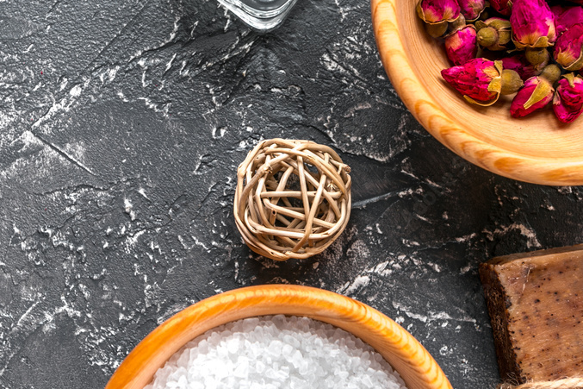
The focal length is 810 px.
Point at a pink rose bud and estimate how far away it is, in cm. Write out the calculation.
Location: (480, 80)
Opposite edges: (442, 75), (517, 86)
Span in pixels = √((517 - 442)² + (86 - 75)²) = 76 px
True span ≈ 2.3 cm
Depth = focal length × true span / span in pixels = 810 × 2.3 / 76 = 24.5 cm
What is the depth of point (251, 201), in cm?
24.9
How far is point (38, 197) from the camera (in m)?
0.280
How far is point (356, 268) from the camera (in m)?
0.278
